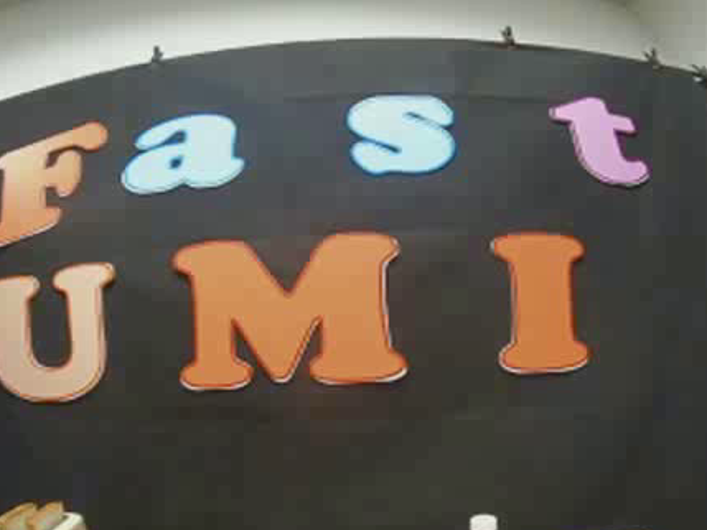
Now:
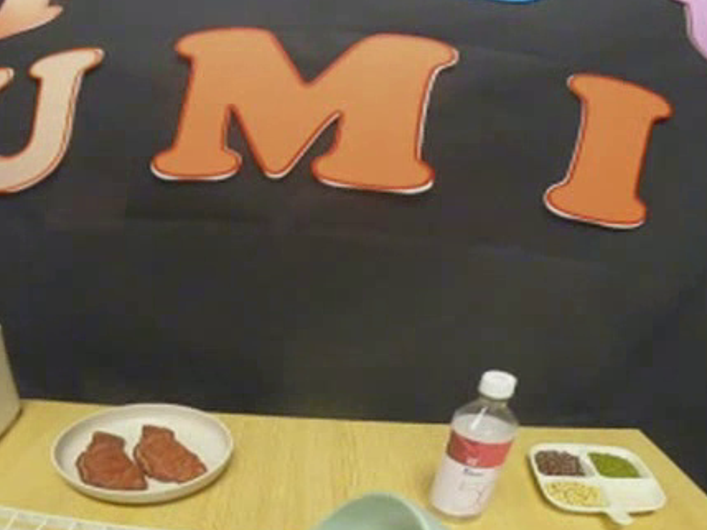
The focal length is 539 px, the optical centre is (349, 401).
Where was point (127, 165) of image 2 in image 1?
[159, 376]
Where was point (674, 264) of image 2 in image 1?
[626, 387]
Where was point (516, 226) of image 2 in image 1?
[483, 388]
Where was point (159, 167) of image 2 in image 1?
[186, 379]
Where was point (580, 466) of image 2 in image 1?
out of view
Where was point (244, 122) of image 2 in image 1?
[246, 334]
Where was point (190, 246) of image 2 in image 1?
[225, 442]
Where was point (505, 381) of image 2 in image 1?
[488, 520]
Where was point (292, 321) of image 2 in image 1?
[319, 494]
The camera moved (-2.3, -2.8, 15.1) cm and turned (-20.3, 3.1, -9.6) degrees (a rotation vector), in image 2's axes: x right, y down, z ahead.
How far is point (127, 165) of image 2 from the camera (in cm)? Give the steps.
Match in image 1: (159, 376)
Lens distortion: too large to triangulate
Depth by eye: about 58.3 cm
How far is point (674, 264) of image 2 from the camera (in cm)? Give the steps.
Match in image 1: (626, 387)
Lens distortion: too large to triangulate
Depth by eye: about 65.7 cm
